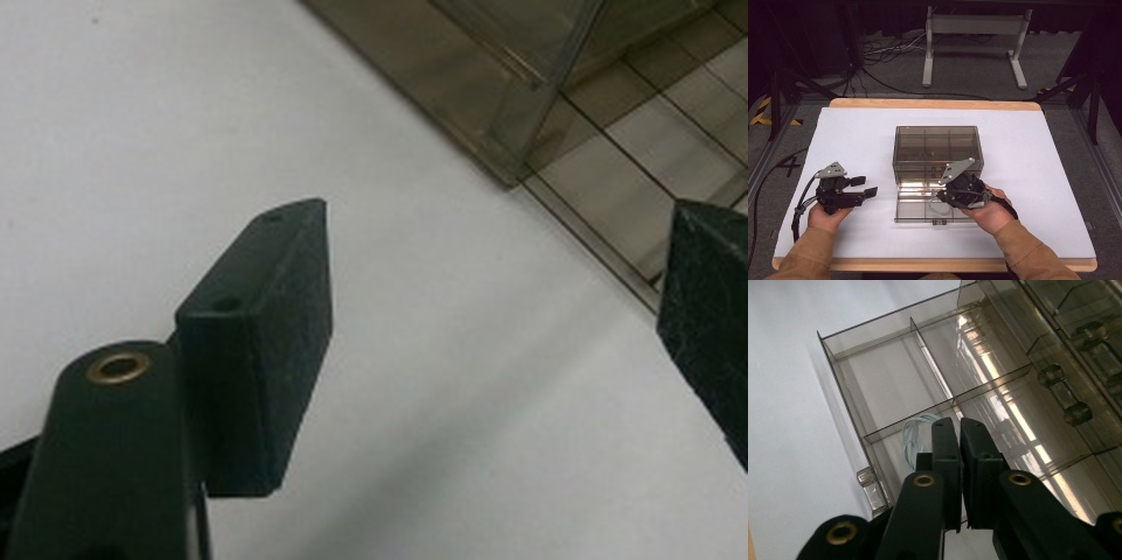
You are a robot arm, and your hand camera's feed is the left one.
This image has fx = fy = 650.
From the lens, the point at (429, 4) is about 16.9 centimeters away.
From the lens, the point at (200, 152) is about 17.4 centimeters away.
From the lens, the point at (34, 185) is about 16.0 centimeters away.
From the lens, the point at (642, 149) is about 20.5 centimeters away.
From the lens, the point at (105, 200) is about 16.1 centimeters away.
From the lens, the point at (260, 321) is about 7.4 centimeters away.
